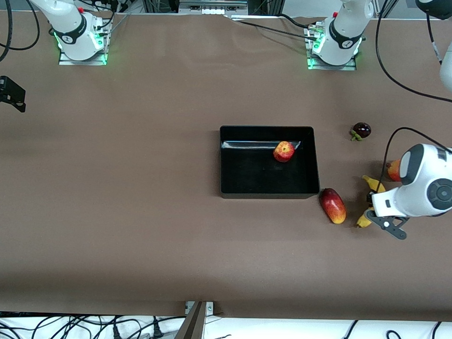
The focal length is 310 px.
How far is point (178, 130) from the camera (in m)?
1.164
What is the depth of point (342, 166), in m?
1.117
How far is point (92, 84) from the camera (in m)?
1.228
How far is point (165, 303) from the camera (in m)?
0.964
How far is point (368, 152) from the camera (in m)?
1.136
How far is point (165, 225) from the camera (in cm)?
104.9
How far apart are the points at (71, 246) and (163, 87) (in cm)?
67.8
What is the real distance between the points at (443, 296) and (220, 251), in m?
0.722
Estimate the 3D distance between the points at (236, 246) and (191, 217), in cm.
18.2
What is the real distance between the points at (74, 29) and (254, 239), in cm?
100.1
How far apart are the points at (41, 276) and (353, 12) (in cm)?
135.0
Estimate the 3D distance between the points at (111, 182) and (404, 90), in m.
1.185
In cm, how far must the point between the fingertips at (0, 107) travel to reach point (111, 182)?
47.6
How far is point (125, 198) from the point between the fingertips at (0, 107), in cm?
50.0
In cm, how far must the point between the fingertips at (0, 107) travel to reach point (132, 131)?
52.1
